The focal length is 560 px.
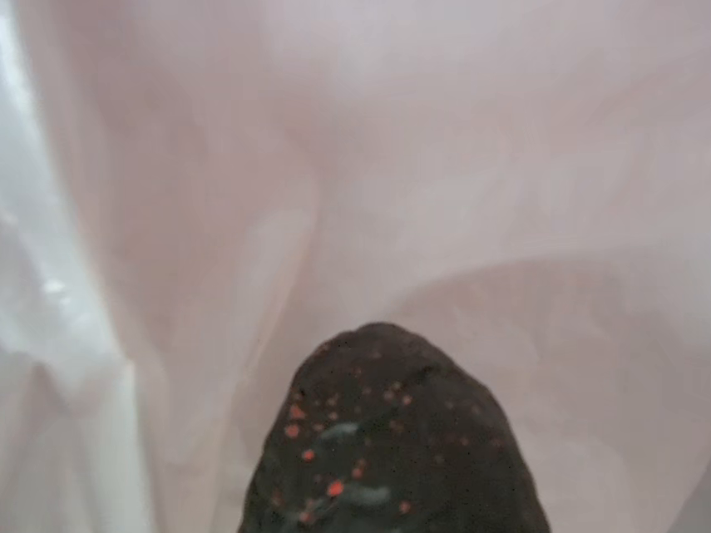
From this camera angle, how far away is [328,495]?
0.07 metres

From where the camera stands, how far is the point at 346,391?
7.8 cm

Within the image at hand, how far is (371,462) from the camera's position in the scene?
0.07m

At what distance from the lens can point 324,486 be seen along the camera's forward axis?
6.8cm

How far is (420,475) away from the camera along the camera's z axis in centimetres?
6.7
